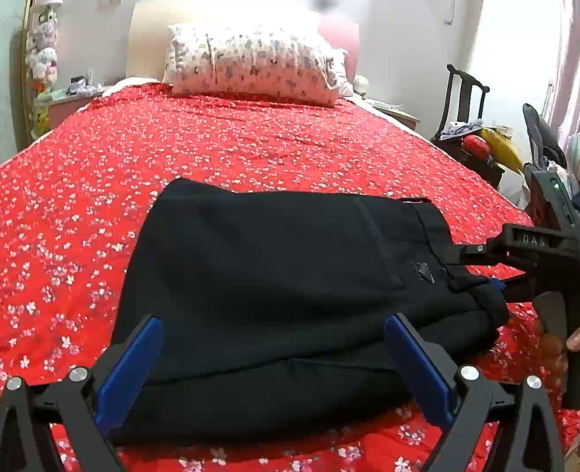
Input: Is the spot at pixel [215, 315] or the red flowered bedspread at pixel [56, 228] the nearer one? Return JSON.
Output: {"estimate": "spot at pixel [215, 315]"}
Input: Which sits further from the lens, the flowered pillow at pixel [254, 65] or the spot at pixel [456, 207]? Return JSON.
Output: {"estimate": "flowered pillow at pixel [254, 65]"}
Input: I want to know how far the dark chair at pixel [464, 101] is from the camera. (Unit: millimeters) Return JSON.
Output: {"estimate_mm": 1505}
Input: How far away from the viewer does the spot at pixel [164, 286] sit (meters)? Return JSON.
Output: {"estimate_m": 0.178}
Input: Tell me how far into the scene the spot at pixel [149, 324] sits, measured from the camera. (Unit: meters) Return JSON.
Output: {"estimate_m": 0.093}
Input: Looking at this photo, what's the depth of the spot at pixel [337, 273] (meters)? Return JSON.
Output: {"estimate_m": 0.202}
